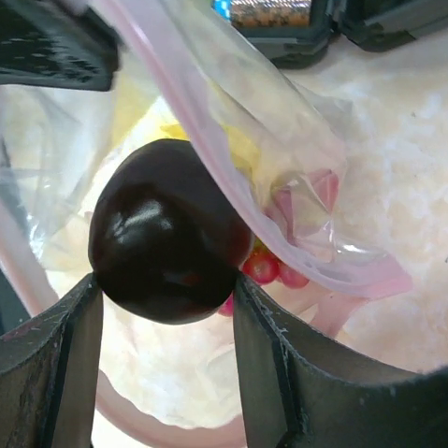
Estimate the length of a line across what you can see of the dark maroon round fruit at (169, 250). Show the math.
Real span ≈ 5.6 cm
Opposite edges: (115, 171), (213, 312)
Span in pixels = √((213 - 115)² + (312 - 171)²) = 172 px
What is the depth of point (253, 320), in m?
0.102
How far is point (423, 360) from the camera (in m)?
0.322
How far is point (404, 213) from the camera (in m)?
0.344
